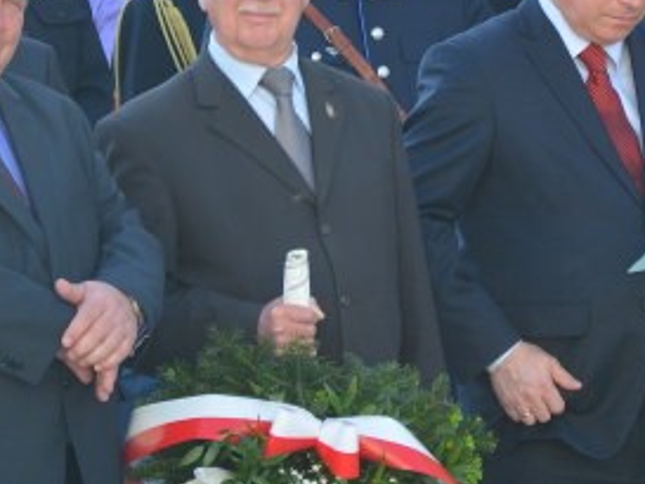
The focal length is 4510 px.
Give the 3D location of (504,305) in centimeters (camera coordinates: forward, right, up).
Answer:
(839, 34, -12)

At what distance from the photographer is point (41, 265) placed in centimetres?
750

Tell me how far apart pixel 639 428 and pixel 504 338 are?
36 centimetres

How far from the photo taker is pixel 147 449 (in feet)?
24.8

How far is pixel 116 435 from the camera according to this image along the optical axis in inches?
299

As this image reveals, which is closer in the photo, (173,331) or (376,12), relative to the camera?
(173,331)

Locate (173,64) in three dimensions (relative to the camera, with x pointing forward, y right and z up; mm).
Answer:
(10521, -347, 414)

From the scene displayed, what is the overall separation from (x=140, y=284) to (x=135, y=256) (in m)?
0.10

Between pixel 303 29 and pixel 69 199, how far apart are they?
2651 mm

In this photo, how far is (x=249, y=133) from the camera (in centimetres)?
802

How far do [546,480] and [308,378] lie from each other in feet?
3.00

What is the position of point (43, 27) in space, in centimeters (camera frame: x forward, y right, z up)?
(1126, -70, 54)

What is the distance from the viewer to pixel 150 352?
7.94 metres

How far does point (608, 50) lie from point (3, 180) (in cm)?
154

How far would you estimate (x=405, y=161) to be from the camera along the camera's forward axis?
26.7 feet

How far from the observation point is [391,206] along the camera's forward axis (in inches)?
318

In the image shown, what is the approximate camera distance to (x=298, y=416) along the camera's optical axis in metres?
7.37

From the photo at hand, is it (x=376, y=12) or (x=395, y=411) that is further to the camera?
(x=376, y=12)

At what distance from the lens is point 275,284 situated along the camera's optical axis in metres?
7.97

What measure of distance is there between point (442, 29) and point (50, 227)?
9.59ft

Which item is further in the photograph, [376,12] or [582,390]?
[376,12]
